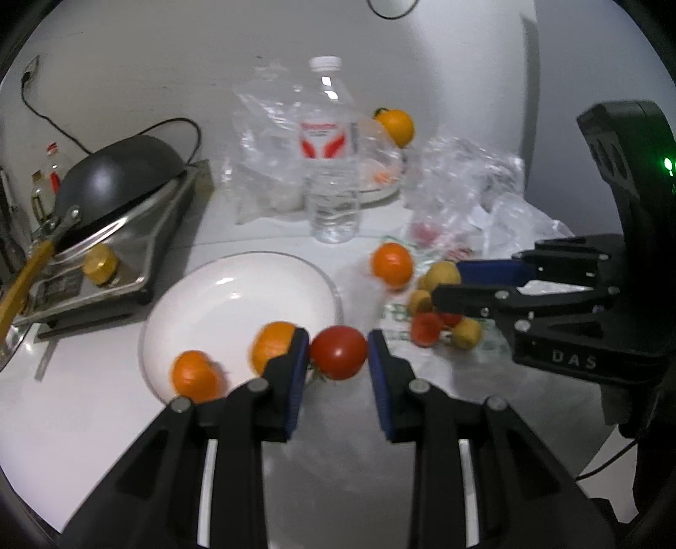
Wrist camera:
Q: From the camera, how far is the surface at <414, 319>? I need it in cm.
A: 19.9 cm.
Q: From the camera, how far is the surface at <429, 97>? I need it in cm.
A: 53.0 cm.
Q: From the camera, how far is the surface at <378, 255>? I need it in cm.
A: 23.4 cm.
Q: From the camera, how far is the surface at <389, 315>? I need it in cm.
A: 22.8 cm.
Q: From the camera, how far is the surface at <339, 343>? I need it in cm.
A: 11.1 cm.
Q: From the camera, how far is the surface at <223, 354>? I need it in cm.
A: 19.3 cm.
